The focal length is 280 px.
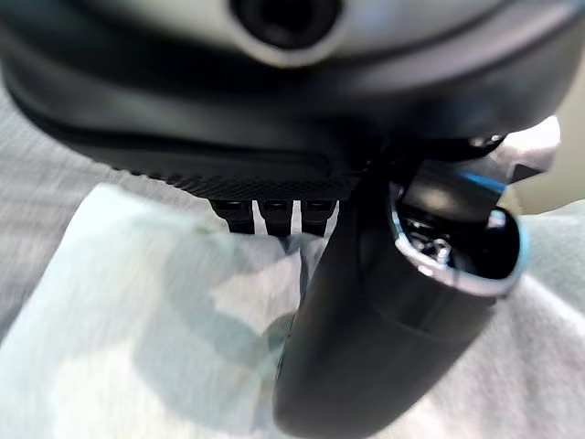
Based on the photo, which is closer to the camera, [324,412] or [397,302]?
[397,302]

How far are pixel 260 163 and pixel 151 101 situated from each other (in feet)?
0.08

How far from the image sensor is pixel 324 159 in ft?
0.23

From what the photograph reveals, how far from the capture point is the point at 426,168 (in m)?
0.06

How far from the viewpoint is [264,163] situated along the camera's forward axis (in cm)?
6.9

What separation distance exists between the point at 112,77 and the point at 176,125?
0.044 feet

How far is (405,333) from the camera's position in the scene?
6.7 cm

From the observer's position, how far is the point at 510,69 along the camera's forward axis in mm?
47

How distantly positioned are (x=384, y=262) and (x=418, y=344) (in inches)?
0.88

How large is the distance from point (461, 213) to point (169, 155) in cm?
7.0

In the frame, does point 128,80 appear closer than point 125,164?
Yes

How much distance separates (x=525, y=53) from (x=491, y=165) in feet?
0.08

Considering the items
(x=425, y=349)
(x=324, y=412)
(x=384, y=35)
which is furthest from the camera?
(x=324, y=412)

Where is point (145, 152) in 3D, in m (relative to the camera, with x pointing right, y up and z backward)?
(-0.039, 0.019, -0.067)

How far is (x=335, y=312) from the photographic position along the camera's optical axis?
0.266ft

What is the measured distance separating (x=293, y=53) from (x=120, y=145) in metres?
0.05

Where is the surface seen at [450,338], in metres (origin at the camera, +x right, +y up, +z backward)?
(0.034, -0.025, -0.065)

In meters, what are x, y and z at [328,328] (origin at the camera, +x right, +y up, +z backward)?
(0.007, -0.030, -0.085)

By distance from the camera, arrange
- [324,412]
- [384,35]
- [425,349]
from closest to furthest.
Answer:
[384,35]
[425,349]
[324,412]

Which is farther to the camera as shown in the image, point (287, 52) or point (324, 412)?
point (324, 412)

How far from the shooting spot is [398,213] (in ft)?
0.21

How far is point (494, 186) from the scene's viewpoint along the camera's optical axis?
62 mm

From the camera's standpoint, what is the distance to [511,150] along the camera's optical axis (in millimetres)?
66
